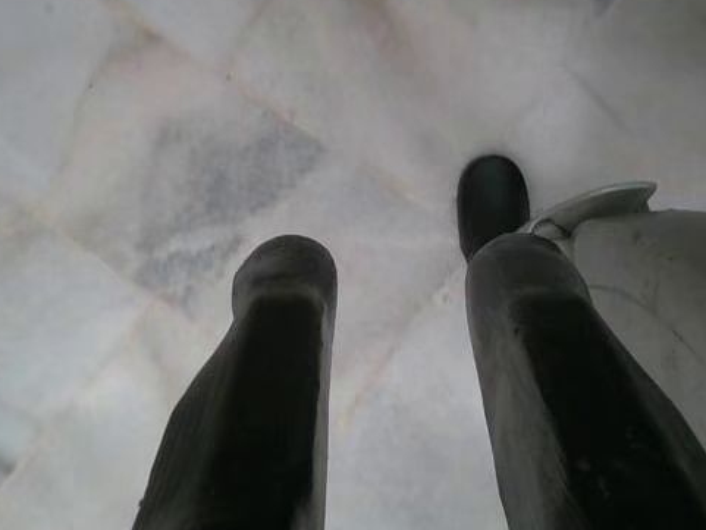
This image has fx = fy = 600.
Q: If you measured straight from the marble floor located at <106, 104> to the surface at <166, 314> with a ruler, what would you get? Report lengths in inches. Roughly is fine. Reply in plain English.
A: Straight line: 9 inches.
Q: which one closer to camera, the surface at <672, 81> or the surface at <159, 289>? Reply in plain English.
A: The surface at <672, 81> is the nearer one.
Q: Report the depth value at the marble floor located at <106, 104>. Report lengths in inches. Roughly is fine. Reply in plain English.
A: It's 24 inches away.
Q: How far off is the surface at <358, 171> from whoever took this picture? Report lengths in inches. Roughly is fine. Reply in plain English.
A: I'd estimate 23 inches.
